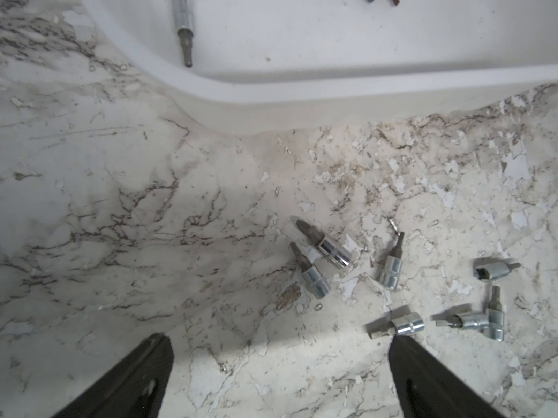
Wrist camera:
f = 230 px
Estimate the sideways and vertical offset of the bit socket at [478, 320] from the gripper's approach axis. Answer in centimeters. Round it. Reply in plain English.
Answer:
Aligning the claw with the bit socket at [478, 320] in gripper coordinates takes 13 cm right and 4 cm down.
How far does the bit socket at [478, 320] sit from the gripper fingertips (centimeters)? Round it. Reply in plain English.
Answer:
The straight-line distance between the gripper tips and the bit socket at [478, 320] is 14 cm.
